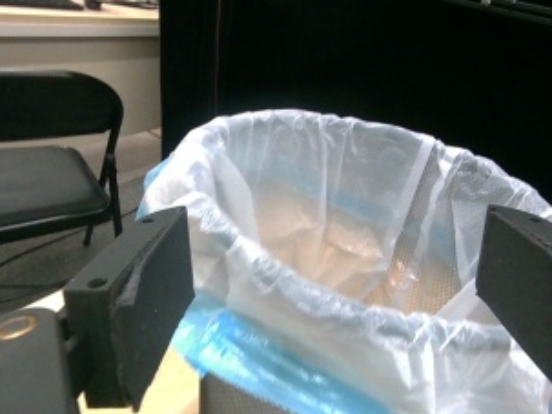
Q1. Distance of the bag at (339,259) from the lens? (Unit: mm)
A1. roughly 372 millimeters

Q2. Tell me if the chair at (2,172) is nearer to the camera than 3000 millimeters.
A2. yes

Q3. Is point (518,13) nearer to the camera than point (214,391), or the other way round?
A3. point (214,391)

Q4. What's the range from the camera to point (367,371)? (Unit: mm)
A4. roughly 137 millimeters

